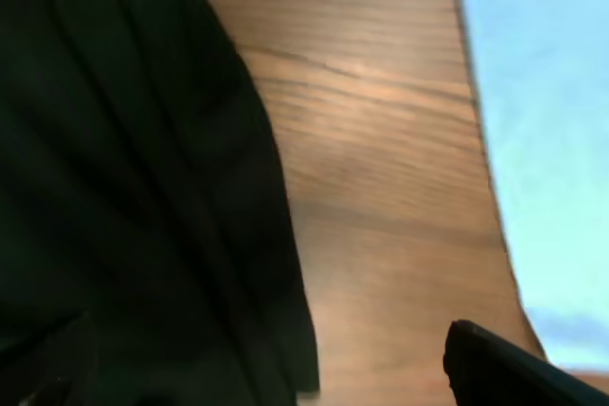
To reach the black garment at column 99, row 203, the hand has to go left.
